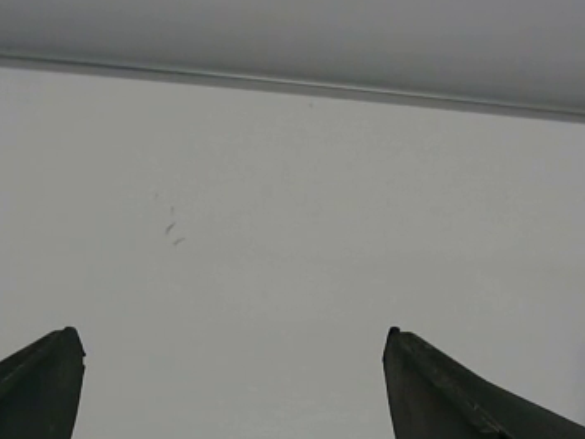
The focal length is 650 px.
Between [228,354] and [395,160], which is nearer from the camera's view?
[228,354]

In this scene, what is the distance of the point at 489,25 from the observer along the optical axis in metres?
0.795

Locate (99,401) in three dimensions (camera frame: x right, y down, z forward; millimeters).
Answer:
(-135, 128, 441)

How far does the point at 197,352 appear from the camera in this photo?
48.6 cm

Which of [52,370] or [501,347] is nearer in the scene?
[52,370]

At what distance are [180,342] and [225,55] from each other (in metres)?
0.399

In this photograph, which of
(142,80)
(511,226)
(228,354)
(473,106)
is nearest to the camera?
(228,354)

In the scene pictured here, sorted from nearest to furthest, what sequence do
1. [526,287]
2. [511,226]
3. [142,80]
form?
[526,287], [511,226], [142,80]

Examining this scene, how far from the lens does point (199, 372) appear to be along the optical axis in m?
0.475

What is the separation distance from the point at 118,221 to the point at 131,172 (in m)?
0.064

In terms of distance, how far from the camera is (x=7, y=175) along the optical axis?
568 mm

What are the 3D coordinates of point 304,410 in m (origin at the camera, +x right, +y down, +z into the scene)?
(0.009, 0.141, 0.472)

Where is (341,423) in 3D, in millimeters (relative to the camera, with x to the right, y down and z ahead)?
(36, 151, 471)

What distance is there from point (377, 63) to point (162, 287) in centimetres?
43.2

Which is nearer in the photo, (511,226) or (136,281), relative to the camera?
(136,281)

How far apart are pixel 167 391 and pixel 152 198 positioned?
19.6 cm

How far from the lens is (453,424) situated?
0.099 metres

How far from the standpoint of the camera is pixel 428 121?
29.94 inches

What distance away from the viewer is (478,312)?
0.576 metres

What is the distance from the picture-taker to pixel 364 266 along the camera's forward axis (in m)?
0.584

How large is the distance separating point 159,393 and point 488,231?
0.368 metres

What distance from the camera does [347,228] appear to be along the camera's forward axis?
0.612 metres

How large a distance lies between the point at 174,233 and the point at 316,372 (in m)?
0.175
